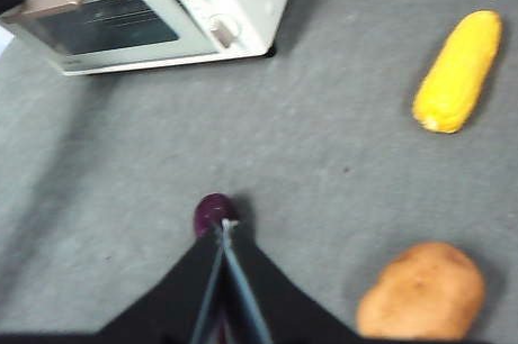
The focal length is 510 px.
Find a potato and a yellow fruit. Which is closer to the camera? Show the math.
Potato: at (428, 296), depth ≈ 33.2 cm
Yellow fruit: at (448, 93), depth ≈ 42.2 cm
Comparison: 33.2 < 42.2
Answer: potato
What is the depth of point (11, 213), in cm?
69.4
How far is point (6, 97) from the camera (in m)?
0.89
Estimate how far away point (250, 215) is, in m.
0.50
